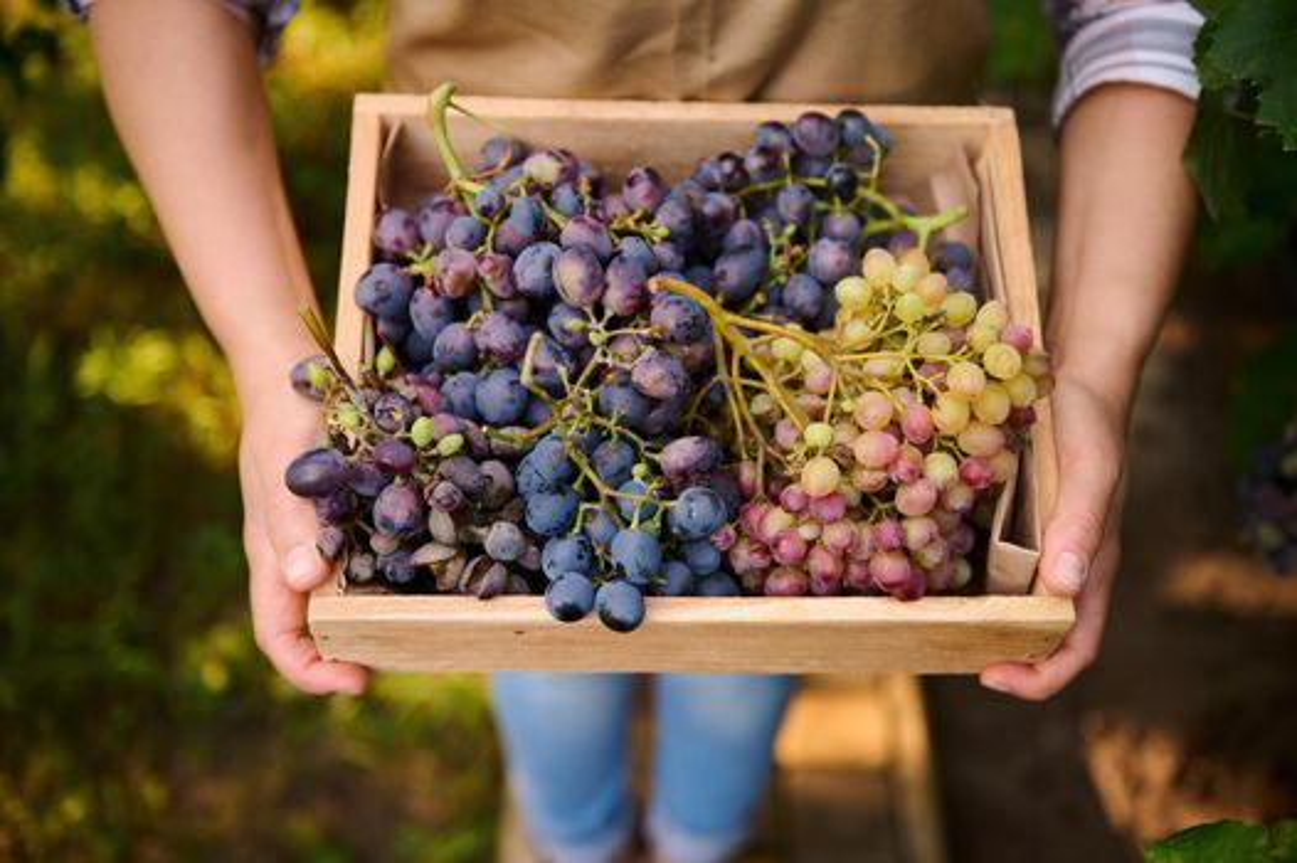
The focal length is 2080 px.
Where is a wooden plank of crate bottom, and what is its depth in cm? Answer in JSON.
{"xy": [694, 637], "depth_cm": 96.4}
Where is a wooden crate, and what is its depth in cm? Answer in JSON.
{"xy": [716, 622], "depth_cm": 94.9}
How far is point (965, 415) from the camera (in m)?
0.94
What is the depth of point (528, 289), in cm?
95.4
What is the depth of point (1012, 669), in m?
1.02
